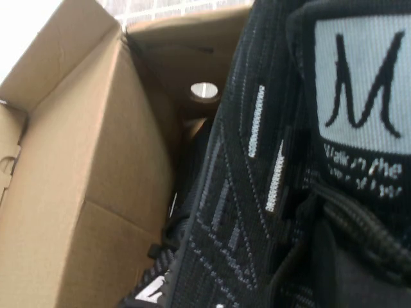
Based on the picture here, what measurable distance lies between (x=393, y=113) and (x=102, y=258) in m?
0.227

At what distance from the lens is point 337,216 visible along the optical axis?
3.86 inches

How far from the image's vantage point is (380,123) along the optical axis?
8.6 centimetres

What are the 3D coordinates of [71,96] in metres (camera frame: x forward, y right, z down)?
(0.334, -0.112, -0.056)

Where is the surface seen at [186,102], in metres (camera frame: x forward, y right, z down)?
(0.360, -0.015, -0.056)

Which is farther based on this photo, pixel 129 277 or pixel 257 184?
pixel 129 277

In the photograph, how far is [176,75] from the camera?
0.321 m

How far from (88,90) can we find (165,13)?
21.9 cm

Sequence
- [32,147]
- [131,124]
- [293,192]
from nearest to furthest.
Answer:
[293,192] → [131,124] → [32,147]

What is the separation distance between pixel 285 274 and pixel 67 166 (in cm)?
21.1

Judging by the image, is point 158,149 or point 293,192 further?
point 158,149

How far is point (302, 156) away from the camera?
0.123 metres

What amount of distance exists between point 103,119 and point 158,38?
0.071 meters

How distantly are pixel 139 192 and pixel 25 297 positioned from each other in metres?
0.109

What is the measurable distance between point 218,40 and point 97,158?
0.118 metres

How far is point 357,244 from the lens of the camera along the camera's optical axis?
88 millimetres

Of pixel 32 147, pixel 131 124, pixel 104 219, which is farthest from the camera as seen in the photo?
pixel 32 147

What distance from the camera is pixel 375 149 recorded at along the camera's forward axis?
8.8 cm

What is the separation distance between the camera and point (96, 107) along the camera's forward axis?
0.928ft

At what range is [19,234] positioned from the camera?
1.010ft

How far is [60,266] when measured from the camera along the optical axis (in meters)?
0.237

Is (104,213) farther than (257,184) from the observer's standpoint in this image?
Yes

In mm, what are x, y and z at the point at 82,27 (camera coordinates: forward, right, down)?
(312, -96, -108)
